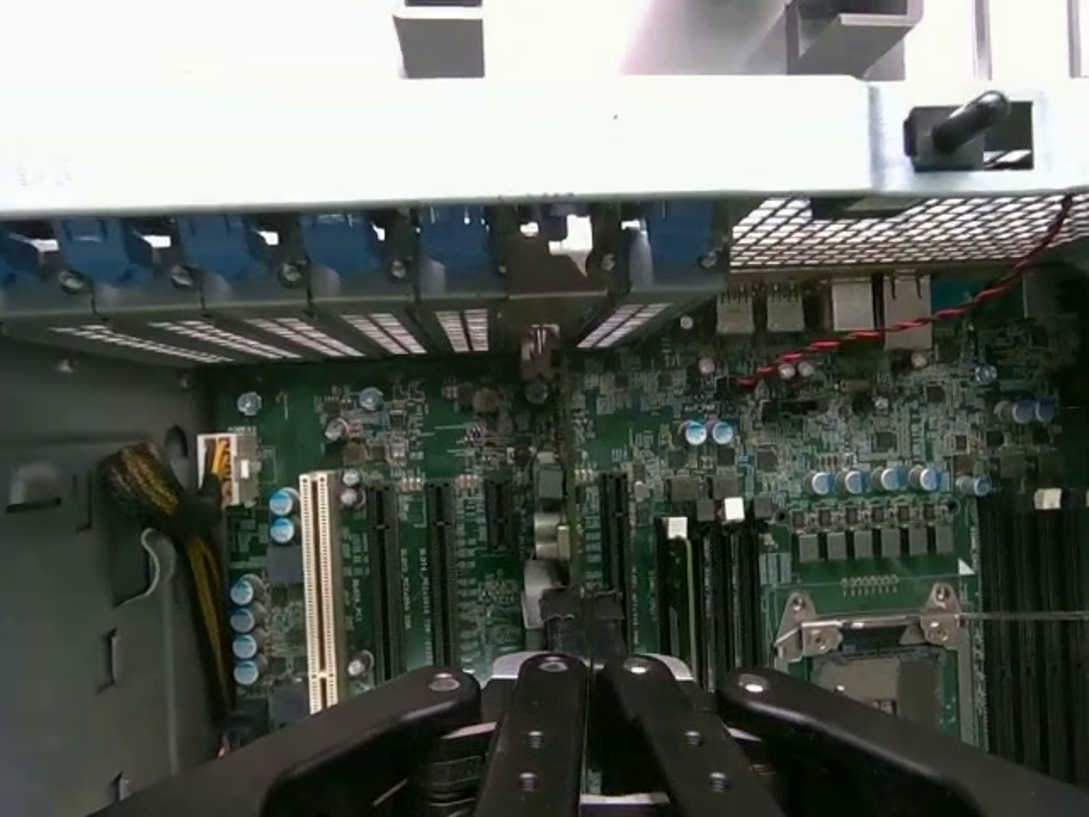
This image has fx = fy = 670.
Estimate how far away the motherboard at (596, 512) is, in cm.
24.4
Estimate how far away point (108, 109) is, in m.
0.085
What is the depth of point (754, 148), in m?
0.092
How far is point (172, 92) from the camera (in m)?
0.086
